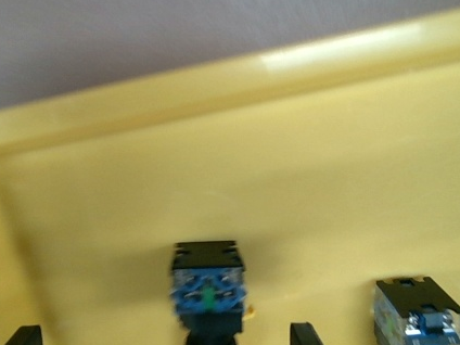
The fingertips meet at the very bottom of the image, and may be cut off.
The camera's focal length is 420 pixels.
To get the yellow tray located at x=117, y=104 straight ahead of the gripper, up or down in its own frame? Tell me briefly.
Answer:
Move up.
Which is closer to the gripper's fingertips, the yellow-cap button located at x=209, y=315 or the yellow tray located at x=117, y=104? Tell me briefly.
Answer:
The closer one is the yellow-cap button.
